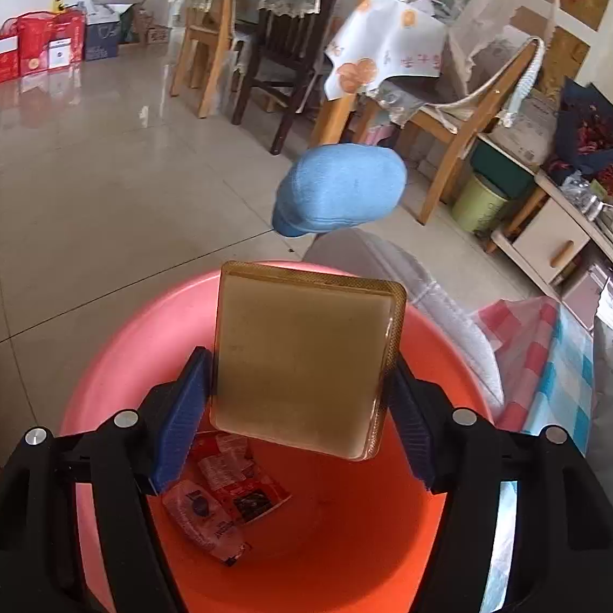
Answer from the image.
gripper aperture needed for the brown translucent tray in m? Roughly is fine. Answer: Around 0.06 metres.
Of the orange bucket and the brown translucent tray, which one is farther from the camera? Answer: The orange bucket.
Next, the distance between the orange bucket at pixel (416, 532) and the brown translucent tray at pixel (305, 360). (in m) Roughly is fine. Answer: Around 0.17 metres.
